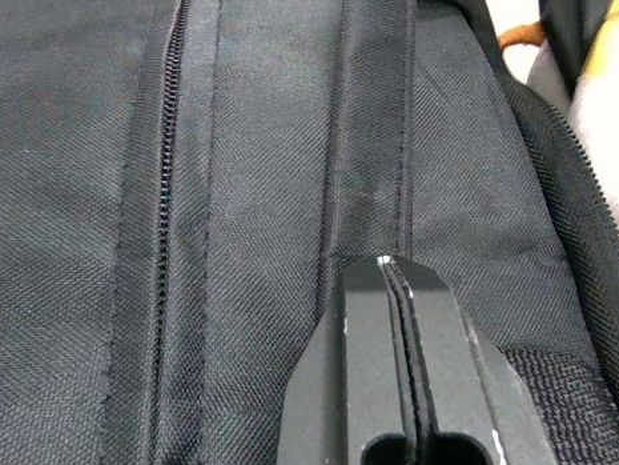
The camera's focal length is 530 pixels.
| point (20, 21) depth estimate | 0.153 meters |
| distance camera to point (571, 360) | 0.095 meters |
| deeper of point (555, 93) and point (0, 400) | point (555, 93) |
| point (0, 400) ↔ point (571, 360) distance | 0.101 meters |
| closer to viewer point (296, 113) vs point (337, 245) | point (337, 245) |
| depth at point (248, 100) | 0.127 meters |
